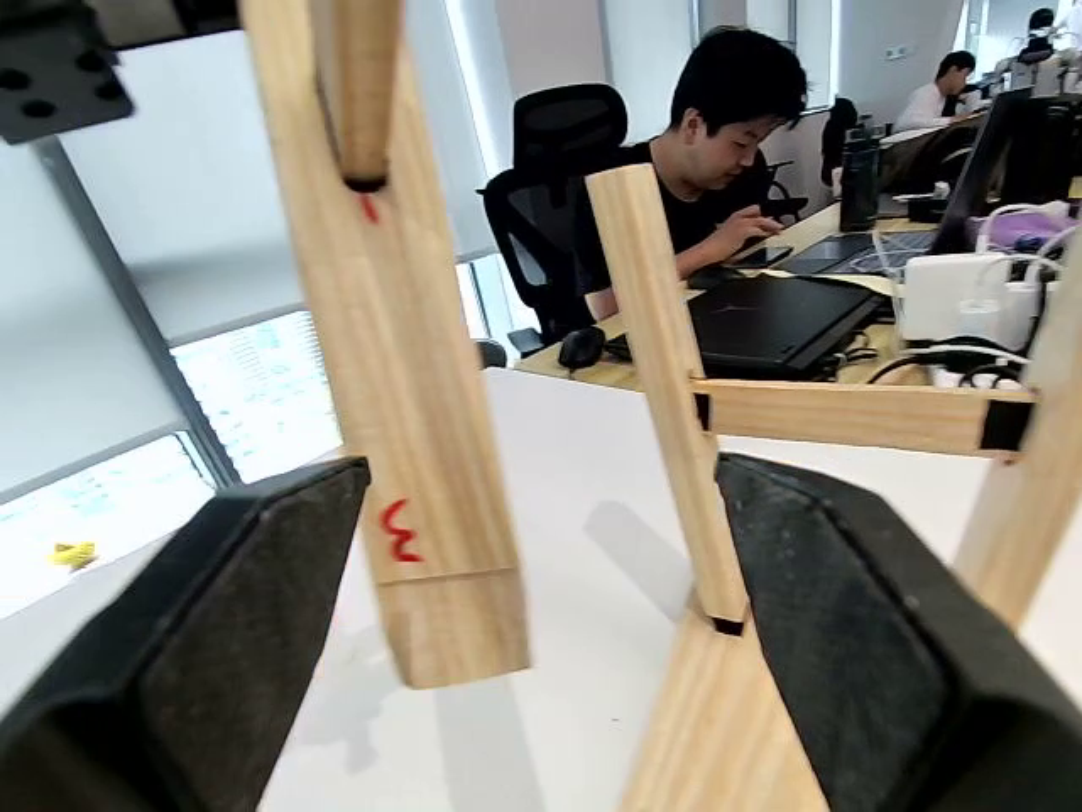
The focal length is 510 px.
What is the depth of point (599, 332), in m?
0.725
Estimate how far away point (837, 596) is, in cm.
6.3
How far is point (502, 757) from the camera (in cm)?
24.4
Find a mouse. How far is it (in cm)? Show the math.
Location: (584, 345)
Edges: (560, 348), (602, 348)
Apparent span = 602 - 560 = 42 px
True span ~ 5.8 cm
Depth = focal length * true span / apparent span = 510 * 5.8 / 42 = 70.4 cm
